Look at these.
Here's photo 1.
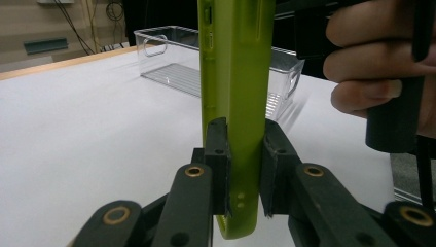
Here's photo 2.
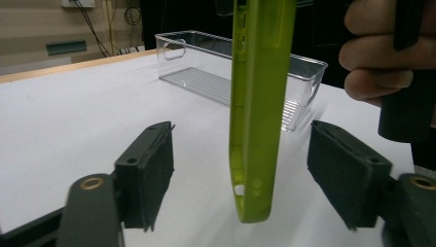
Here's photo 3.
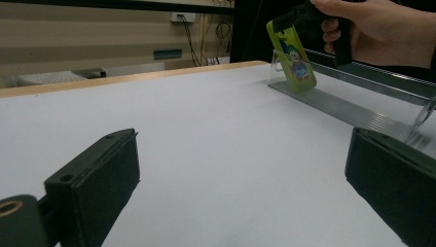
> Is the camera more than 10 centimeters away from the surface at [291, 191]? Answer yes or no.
Yes.
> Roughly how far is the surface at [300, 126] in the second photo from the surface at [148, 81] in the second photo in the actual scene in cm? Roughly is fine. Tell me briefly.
It comes to 26 centimeters.
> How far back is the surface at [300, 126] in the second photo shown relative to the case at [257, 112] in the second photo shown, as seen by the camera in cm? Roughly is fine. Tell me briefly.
The surface at [300, 126] in the second photo shown is farther by 22 centimeters.
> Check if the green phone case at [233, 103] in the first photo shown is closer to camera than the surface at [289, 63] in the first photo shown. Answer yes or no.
Yes.
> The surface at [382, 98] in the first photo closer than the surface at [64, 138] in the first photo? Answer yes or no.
Yes.
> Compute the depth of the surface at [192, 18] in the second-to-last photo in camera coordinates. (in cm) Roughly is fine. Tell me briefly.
The camera is 122 centimeters from the surface at [192, 18] in the second-to-last photo.
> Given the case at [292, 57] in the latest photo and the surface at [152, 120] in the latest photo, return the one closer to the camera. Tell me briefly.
The surface at [152, 120] in the latest photo, by the look of it.
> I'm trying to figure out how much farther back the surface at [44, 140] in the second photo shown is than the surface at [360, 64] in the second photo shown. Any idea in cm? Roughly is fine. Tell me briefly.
Estimated 10 centimeters.
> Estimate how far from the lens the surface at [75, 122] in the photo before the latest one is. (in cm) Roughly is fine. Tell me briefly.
26 centimeters or so.
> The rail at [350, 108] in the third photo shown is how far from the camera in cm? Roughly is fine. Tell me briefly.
Approximately 35 centimeters.
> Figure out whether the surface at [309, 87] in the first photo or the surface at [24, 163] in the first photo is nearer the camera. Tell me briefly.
The surface at [24, 163] in the first photo is closer to the camera.
